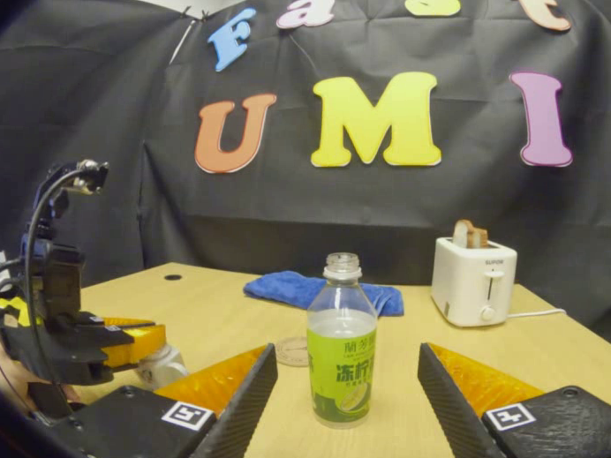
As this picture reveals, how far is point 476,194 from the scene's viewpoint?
0.57 m

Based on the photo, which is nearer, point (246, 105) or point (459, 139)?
point (459, 139)

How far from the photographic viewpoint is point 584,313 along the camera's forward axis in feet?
1.46

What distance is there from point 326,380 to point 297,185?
0.62m

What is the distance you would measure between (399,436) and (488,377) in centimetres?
19.5

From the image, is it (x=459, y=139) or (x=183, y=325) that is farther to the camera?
(x=459, y=139)

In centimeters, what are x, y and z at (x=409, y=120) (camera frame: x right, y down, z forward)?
(25.4, -31.5, 63.3)

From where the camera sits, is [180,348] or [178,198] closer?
[180,348]

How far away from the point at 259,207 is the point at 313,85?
44.2 centimetres

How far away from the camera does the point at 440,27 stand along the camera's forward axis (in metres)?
0.57

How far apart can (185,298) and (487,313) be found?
636 mm

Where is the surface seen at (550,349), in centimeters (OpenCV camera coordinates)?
(37.2, 22.4, 27.8)

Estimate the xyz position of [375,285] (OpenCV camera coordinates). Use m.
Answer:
(0.168, 0.157, 0.659)

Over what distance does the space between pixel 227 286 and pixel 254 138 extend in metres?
0.50

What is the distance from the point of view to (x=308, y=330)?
215 mm

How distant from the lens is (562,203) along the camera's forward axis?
468 millimetres

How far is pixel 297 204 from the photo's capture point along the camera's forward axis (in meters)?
0.76

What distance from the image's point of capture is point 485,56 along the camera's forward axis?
1.721 ft

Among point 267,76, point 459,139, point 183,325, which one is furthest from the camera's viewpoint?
point 267,76

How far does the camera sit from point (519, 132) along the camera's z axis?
0.49 meters

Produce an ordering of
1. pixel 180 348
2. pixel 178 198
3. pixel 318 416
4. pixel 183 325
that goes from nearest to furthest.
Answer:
pixel 318 416, pixel 180 348, pixel 183 325, pixel 178 198

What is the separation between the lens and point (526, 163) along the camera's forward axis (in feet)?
1.62

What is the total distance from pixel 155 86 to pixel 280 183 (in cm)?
89.5
